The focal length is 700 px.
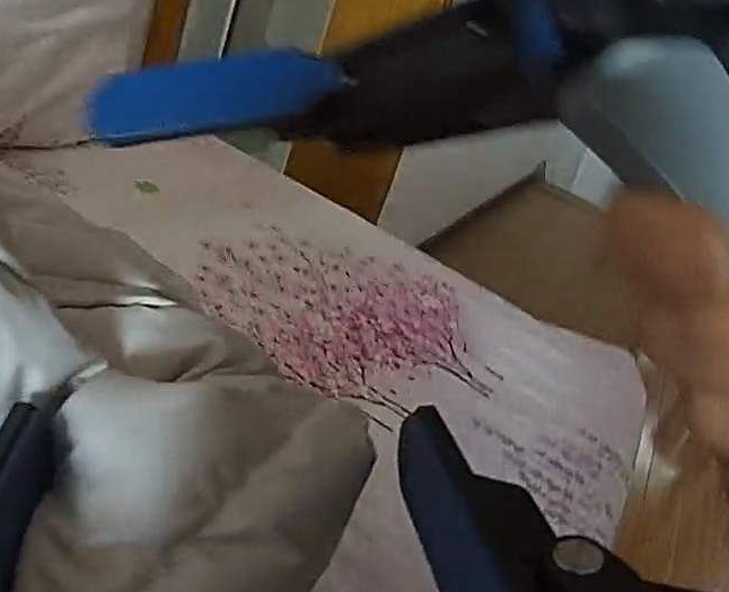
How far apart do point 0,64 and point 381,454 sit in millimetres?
355

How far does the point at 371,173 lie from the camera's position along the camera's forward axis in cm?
178.8

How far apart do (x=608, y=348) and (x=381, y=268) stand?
0.20 metres

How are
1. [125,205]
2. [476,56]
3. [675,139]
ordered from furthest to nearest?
[125,205] → [476,56] → [675,139]

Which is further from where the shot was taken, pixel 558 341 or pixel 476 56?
pixel 558 341

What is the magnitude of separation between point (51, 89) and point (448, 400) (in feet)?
1.20

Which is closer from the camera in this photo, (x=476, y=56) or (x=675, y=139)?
(x=675, y=139)

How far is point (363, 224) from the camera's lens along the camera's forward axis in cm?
60.2

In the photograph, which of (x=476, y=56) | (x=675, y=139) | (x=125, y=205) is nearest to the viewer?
(x=675, y=139)

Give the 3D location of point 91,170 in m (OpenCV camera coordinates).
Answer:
(-0.214, -0.099, 0.513)

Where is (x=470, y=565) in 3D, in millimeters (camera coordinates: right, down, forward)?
(16, 39, 95)

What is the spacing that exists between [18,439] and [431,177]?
1.95m

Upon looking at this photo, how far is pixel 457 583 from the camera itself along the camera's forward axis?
98mm

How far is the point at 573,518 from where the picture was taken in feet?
1.13

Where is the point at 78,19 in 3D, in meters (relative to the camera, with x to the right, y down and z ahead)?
(-0.210, -0.209, 0.461)

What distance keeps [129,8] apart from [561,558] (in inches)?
22.51

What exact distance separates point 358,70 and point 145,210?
1.222 ft

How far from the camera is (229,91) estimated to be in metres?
0.15

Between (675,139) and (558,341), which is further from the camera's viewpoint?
(558,341)

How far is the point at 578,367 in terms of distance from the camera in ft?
1.63

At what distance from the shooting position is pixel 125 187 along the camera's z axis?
0.51 metres

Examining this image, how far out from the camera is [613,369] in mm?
510

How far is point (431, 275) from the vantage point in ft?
1.84
